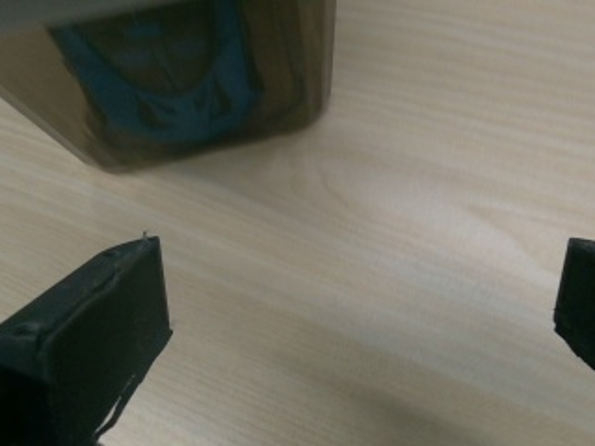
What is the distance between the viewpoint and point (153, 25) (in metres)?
0.130

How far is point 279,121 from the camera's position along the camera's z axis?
18.9cm

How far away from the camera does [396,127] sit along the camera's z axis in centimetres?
19.0

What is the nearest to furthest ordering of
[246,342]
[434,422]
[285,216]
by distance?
[434,422] → [246,342] → [285,216]

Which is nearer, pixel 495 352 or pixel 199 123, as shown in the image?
pixel 495 352

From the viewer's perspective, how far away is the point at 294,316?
0.155 meters

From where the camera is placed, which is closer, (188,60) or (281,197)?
(188,60)

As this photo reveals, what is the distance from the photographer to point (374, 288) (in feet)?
0.512

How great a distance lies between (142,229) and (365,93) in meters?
0.125

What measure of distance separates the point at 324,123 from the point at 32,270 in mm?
145

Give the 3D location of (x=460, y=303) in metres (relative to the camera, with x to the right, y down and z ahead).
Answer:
(0.062, 0.031, 0.149)

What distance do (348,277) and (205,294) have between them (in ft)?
0.189

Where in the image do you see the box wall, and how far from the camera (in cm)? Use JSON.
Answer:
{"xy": [183, 84], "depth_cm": 15.6}

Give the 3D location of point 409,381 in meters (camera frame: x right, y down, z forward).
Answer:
(0.040, 0.056, 0.139)

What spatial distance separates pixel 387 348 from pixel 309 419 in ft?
0.120

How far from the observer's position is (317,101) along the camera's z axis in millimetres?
192

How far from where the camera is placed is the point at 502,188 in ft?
0.552

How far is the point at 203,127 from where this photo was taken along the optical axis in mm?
181
